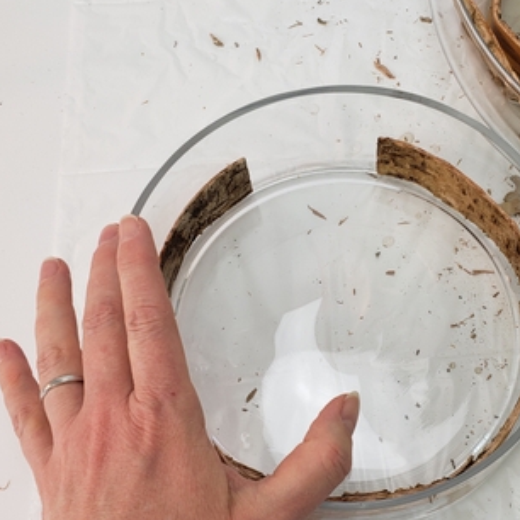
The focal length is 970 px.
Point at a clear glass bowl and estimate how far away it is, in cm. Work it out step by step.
Location: (362, 294)
Edge pixels: (237, 111), (485, 474)
Size in the image = √((485 - 237)² + (474 - 111)²) = 440 px
Real size ≈ 19.7 cm
Depth = focal length · real size / size in the image = 970 · 19.7 / 440 = 43.4 cm
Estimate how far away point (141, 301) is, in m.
0.336
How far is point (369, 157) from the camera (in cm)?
46.3
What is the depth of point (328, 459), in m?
0.321
